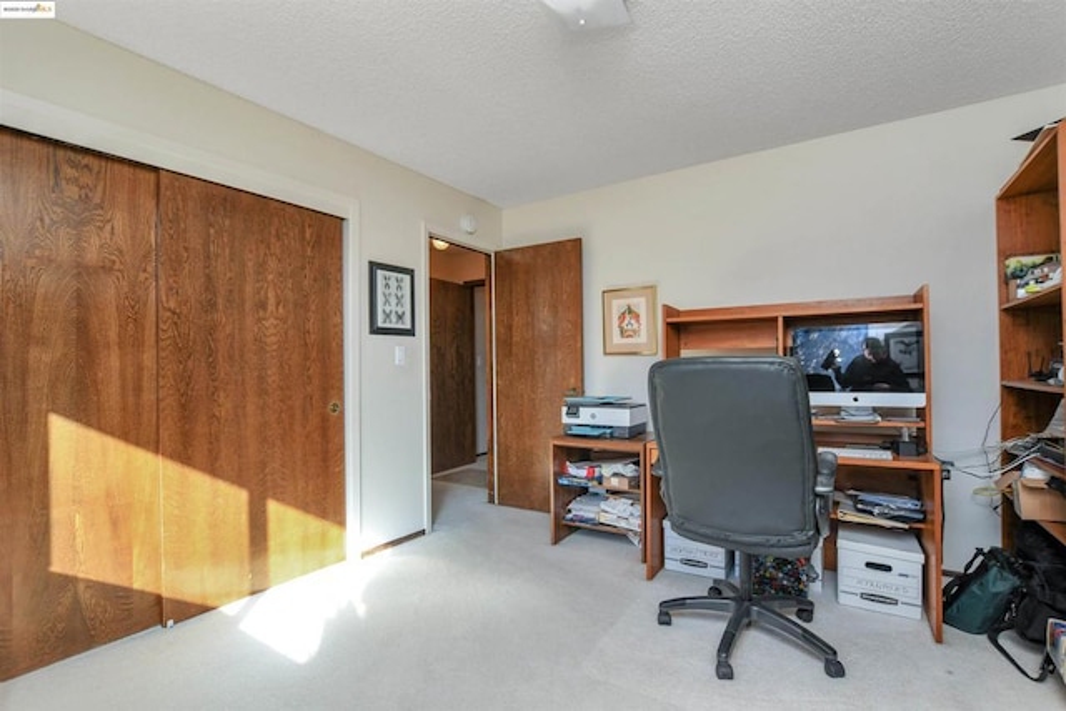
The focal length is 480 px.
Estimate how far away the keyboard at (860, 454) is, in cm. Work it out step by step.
Edge pixels: (817, 451), (892, 454)
True span ~ 33.3 cm
Apparent span = sqrt((892 - 817)**2 + (454 - 451)**2) = 75 px
Depth = focal length * true span / apparent span = 480 * 33.3 / 75 = 213.1 cm
